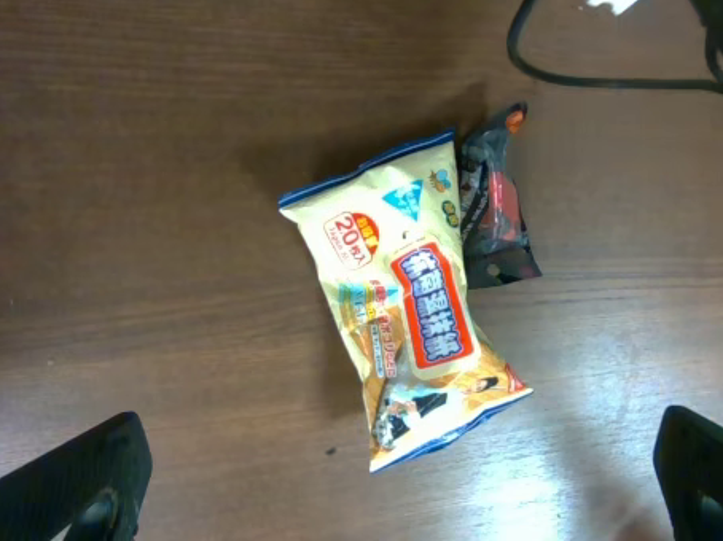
If we cropped this photo down to only its right half, would the packet seen at column 494, row 233 still be in it? Answer in JSON.
=> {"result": "yes"}
Which side edge of the image is the packet seen at column 494, row 233 close to, right or left? Answer in JSON.
=> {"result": "right"}
